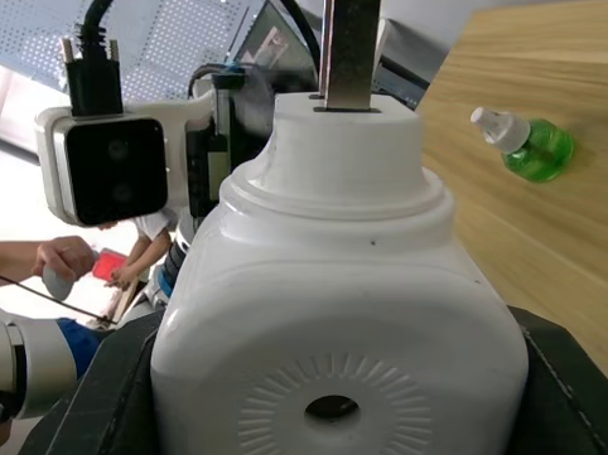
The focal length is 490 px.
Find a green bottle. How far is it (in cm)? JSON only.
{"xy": [537, 150], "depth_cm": 36.4}
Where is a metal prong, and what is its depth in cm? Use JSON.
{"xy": [350, 34], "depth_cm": 7.0}
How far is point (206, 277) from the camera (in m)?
0.07
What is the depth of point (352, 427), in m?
0.08
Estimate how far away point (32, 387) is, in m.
0.33
